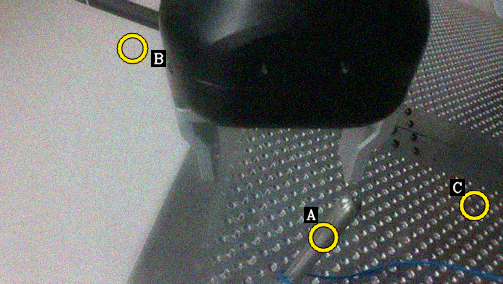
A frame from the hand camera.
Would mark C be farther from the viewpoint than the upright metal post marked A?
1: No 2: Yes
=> 2
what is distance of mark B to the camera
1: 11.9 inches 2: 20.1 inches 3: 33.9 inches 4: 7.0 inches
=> 2
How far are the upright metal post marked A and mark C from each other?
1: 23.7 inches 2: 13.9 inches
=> 2
